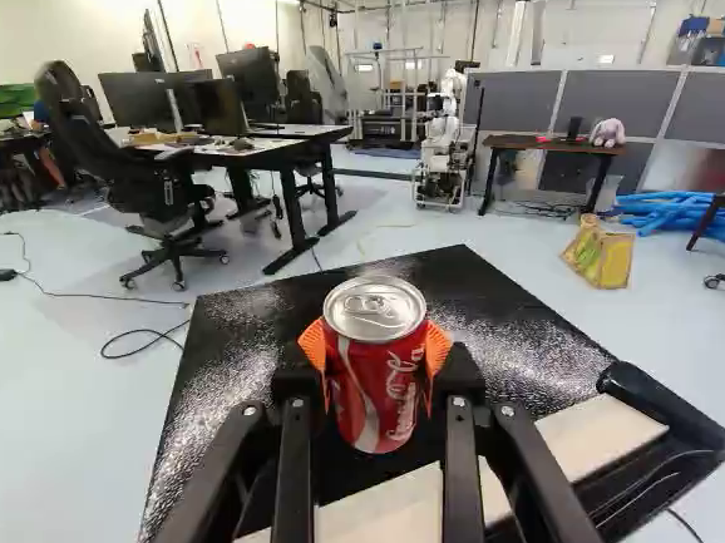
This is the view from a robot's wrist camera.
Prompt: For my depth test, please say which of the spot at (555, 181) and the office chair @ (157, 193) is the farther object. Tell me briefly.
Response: The spot at (555, 181) is further away.

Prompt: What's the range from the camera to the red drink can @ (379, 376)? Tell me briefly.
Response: About 0.15m.

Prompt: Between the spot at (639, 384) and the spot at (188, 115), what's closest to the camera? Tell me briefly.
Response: The spot at (639, 384) is closer.

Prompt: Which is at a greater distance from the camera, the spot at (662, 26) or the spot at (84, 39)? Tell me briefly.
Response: The spot at (662, 26) is the more distant one.

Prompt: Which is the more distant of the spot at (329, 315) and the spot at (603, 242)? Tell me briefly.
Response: I think the spot at (603, 242).

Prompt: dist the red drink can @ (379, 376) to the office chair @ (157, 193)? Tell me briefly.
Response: Best guess: 2.01m.

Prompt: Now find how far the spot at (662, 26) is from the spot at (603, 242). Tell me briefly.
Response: Around 7.02m, point to point.

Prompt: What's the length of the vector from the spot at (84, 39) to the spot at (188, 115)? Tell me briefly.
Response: Roughly 3.75m in a straight line.

